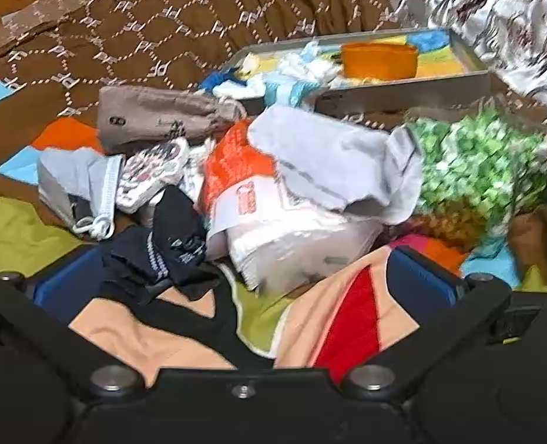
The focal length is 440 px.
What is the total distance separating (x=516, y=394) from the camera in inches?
2.03

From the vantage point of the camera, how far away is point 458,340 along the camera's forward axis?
0.071m

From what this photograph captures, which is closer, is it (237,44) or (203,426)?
(203,426)

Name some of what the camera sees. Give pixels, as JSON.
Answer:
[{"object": "black sock", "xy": [173, 244]}]

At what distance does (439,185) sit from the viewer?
0.977 ft

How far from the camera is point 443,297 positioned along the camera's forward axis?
0.100 metres

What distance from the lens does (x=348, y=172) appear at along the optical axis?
0.282 m

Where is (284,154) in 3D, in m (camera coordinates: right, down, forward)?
(0.008, -0.045, 0.289)

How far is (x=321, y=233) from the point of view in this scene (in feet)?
0.829

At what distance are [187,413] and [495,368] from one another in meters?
0.045

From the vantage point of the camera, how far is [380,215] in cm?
27.0

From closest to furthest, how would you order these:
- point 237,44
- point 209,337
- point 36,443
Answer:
point 36,443 → point 209,337 → point 237,44

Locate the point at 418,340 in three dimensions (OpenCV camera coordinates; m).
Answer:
(0.025, 0.021, 0.072)

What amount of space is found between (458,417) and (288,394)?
2.4 cm

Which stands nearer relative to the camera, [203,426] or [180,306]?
[203,426]

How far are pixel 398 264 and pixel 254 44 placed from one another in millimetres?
647

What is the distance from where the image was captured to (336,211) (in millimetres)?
267

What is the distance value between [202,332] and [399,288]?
15.0 centimetres
